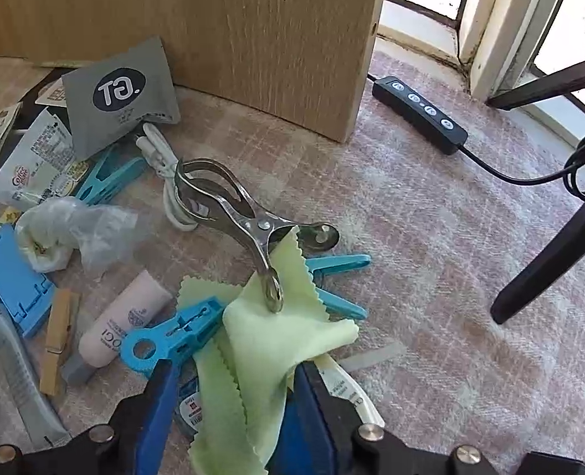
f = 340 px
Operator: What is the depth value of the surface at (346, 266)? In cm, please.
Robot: Roughly 16.2 cm from the viewpoint.
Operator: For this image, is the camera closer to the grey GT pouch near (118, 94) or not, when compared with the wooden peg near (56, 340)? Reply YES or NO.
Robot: NO
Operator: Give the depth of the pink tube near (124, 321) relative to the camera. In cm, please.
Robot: I'd say 14.0 cm.
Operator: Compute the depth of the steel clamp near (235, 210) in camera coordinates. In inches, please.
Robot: 6.0 in from the camera.
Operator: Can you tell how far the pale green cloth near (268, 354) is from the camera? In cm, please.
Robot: Roughly 11.9 cm.
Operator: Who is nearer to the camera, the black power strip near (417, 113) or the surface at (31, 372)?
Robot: That would be the surface at (31, 372).
